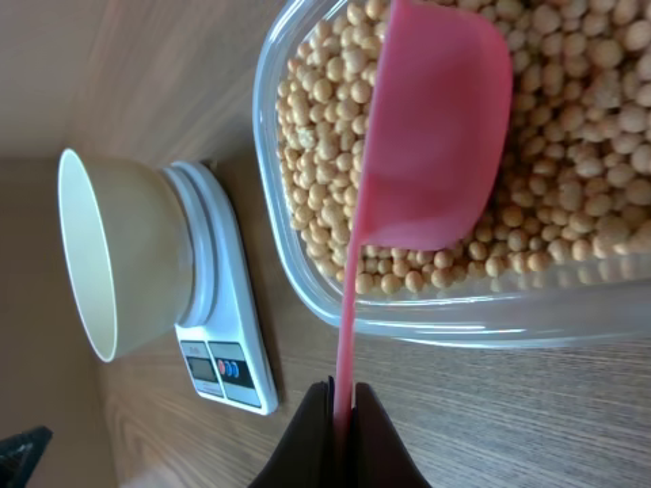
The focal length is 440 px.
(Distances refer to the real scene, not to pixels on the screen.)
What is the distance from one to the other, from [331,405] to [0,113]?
93.5cm

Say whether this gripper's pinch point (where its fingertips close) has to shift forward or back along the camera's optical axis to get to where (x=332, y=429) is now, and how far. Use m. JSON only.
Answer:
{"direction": "back", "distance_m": 0.020}

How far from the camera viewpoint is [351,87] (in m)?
0.15

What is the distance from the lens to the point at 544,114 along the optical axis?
0.12 metres

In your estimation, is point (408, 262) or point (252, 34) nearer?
point (408, 262)

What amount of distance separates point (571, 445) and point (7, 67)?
2.654 ft

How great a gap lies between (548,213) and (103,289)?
1.329 feet

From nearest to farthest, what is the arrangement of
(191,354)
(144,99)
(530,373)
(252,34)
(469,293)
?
(469,293)
(530,373)
(252,34)
(191,354)
(144,99)

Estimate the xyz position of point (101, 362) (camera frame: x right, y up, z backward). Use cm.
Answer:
(-48.1, -25.5, -95.9)

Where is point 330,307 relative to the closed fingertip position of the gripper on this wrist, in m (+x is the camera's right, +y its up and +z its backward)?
(-0.002, 0.012, -0.062)

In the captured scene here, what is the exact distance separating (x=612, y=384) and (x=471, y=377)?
61mm

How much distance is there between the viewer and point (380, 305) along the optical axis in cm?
14.2

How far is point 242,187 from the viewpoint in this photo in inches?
13.62

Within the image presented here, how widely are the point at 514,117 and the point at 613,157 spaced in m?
0.03

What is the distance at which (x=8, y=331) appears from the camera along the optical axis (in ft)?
3.12

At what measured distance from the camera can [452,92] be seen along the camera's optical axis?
10.0 centimetres

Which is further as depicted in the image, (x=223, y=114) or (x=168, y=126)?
(x=168, y=126)

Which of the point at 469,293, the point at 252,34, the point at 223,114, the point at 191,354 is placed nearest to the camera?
the point at 469,293

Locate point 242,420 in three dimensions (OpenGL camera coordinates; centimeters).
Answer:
(-7.7, -16.5, -41.3)

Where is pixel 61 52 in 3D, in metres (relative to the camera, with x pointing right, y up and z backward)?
(-0.379, 0.276, -0.642)

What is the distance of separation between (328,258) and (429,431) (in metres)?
0.12

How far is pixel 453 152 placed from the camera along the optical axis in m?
0.10

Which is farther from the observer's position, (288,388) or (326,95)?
(288,388)

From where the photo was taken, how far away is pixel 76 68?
2.259 ft

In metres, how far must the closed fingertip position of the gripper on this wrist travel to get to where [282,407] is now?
0.27

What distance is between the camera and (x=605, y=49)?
106 millimetres

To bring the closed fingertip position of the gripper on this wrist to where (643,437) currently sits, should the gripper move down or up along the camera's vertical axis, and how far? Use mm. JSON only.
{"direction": "down", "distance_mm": 32}
